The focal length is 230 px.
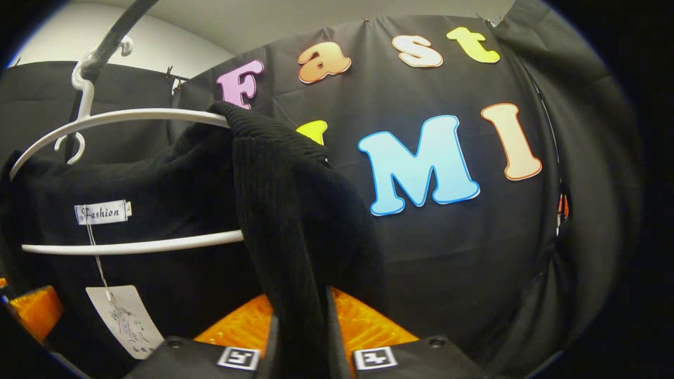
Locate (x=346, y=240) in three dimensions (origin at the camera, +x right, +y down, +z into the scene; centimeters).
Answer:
(0.6, 3.4, 13.0)

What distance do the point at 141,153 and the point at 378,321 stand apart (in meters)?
1.207

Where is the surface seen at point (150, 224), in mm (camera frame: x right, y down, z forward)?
(-118, 26, 105)

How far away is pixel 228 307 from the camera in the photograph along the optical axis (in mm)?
120

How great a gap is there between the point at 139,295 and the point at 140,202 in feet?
0.257

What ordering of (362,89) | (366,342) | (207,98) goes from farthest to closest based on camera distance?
(207,98), (362,89), (366,342)

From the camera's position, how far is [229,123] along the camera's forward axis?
11.2 cm

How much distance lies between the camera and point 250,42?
2.007 meters

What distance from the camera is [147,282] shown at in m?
0.099

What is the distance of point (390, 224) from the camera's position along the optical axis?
0.677m

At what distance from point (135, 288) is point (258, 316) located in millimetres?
99

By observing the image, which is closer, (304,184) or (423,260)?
(304,184)

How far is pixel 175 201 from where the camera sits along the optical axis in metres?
0.118

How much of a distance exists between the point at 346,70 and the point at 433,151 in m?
0.494

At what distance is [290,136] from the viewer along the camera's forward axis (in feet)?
0.400

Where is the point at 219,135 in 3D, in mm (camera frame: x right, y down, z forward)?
(-71, -39, 121)

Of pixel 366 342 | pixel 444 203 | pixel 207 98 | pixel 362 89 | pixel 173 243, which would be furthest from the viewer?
pixel 207 98

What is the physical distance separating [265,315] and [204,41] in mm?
2954

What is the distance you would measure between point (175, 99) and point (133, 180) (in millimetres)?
1266

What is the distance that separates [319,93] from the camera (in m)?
0.801

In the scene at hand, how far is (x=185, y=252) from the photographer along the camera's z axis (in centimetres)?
11.2

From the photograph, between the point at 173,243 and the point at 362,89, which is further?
the point at 362,89

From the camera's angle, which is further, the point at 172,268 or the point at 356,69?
the point at 356,69
